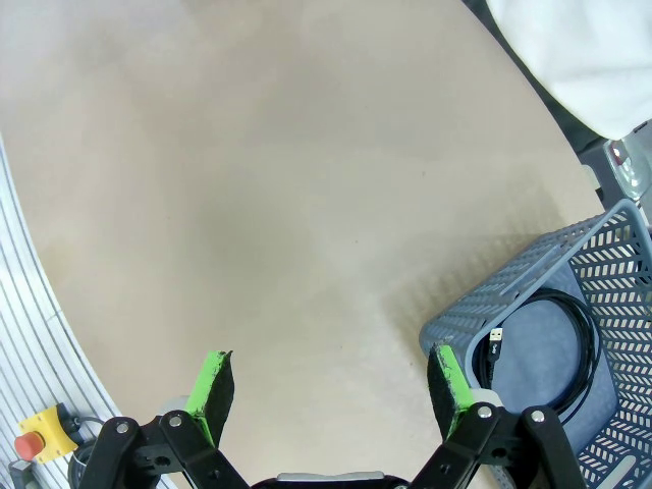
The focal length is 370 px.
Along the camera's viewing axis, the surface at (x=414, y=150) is 35.8 cm out.
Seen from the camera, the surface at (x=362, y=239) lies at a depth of 34.6 cm.
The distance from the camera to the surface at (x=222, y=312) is 32.9 cm.
